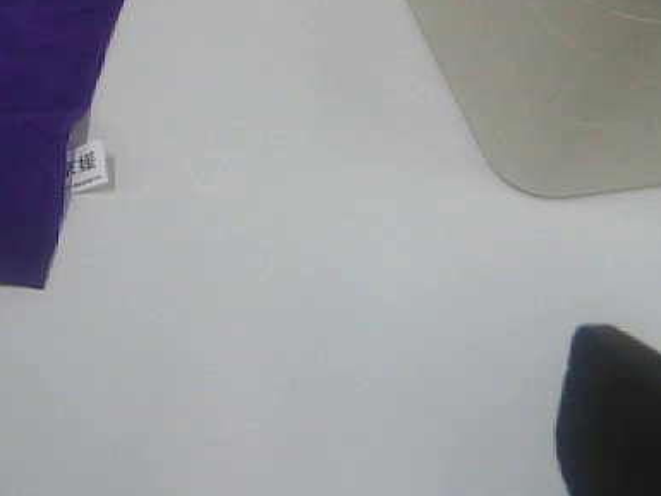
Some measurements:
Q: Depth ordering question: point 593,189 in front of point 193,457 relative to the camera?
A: No.
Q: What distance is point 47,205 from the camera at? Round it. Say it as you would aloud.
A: Forty-two centimetres.
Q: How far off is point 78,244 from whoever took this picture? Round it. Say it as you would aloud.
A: Forty-one centimetres.
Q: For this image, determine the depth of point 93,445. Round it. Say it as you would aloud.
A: Thirty-six centimetres.
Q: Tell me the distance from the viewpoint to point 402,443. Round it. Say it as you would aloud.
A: Thirty-eight centimetres.
